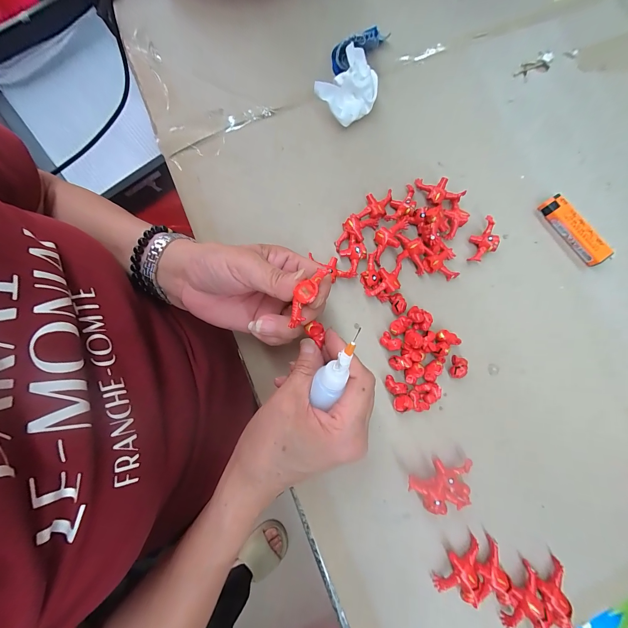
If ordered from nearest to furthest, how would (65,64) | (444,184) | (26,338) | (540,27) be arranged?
(26,338) → (444,184) → (540,27) → (65,64)

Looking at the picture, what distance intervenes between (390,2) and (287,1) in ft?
0.81

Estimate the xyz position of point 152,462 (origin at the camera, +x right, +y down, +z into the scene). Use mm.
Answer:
(-111, 102, 202)

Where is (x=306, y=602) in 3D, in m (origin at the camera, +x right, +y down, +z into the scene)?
(-0.021, 0.842, 0.860)

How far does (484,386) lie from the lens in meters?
0.28

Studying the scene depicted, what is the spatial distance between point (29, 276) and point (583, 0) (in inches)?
26.39

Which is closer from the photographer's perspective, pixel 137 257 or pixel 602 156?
pixel 137 257

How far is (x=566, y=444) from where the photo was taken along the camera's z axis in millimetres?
269

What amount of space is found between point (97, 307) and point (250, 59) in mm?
336

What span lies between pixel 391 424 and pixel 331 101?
0.32 metres

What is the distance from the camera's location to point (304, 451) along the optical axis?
18.3 centimetres

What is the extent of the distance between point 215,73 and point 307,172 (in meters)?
0.17

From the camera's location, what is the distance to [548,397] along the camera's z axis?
0.909ft

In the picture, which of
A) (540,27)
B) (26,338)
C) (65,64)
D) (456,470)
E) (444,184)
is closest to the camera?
(26,338)

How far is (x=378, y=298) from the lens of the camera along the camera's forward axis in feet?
0.95

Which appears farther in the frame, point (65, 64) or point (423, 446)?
point (65, 64)

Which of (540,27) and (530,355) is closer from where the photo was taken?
(530,355)

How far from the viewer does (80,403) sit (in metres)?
0.17

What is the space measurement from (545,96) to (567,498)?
417 millimetres

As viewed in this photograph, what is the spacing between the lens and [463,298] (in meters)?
0.29

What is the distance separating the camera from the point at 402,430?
27.3 cm

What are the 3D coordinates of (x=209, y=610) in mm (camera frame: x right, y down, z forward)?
(-73, 208, 206)

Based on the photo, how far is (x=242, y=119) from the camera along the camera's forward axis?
0.33 m
